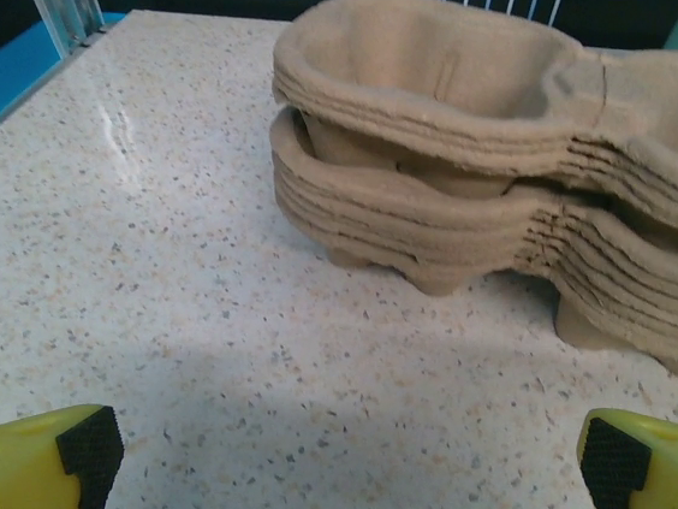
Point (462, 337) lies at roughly 19.5 centimetres from the camera.
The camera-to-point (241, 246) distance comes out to 22.8 centimetres.
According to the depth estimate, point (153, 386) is 17.8 centimetres from the camera.
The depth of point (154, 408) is 17.2 centimetres.
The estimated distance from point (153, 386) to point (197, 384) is 1.7 centimetres.
